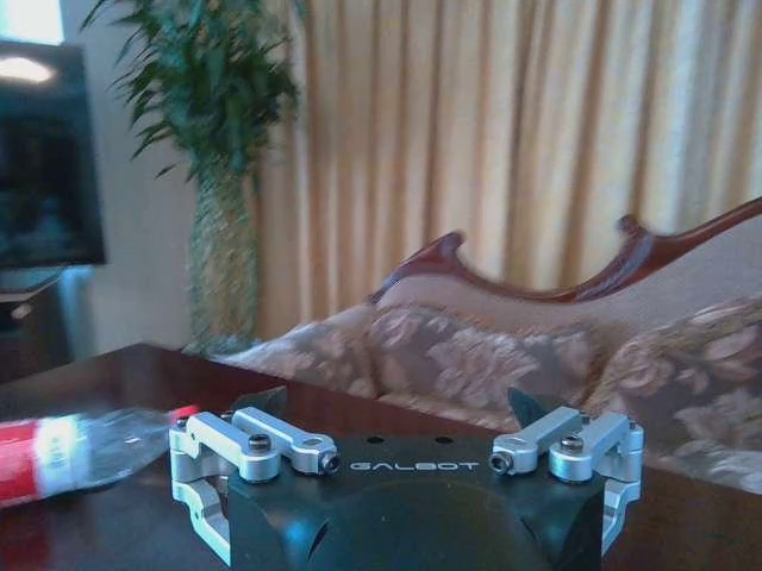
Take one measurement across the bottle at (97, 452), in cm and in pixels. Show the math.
Physical size ≈ 5.3 cm
Endpoints: (93, 417), (102, 484)
Apparent size = √((102 - 93)² + (484 - 417)²) = 68 px
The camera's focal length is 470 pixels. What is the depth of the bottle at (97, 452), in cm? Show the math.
Distance = focal length × physical size / apparent size = 470 × 5.3 / 68 = 36.6 cm
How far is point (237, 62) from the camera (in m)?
1.782
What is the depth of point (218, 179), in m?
1.956
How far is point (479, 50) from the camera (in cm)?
203.9
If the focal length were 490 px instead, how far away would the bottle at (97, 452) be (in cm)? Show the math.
Distance = focal length × physical size / apparent size = 490 × 5.3 / 68 = 38.2 cm
